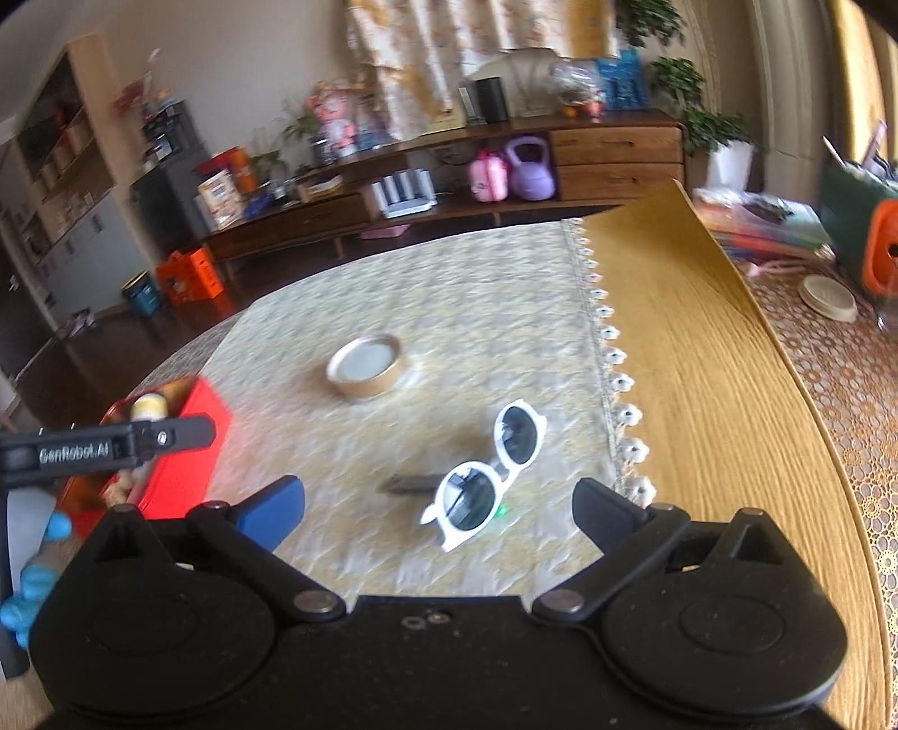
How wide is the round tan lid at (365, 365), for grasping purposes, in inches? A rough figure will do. 3 inches.
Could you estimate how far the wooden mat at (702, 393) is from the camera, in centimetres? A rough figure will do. 29 centimetres.
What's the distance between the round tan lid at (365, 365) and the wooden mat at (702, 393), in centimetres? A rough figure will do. 30 centimetres.
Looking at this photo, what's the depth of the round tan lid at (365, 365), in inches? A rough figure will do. 16 inches.
